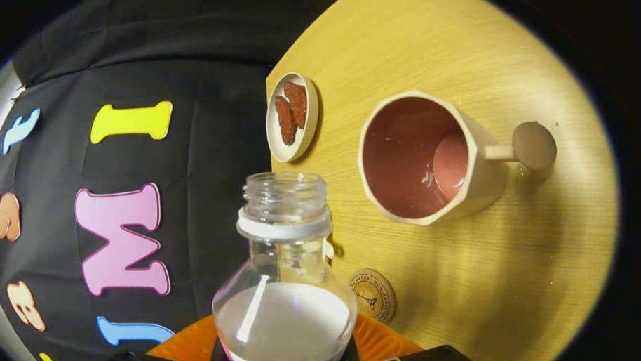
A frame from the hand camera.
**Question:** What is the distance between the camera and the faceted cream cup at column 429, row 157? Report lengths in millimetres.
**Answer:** 212mm

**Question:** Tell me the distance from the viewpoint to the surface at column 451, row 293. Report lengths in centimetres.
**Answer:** 19.5cm

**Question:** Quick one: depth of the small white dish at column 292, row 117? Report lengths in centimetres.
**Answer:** 48.1cm

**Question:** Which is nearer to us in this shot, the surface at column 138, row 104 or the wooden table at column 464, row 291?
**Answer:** the wooden table at column 464, row 291

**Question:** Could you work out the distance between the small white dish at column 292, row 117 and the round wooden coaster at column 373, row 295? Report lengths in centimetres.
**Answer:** 41.7cm

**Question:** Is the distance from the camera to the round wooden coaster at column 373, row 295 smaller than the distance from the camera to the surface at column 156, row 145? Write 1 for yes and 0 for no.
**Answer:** 1

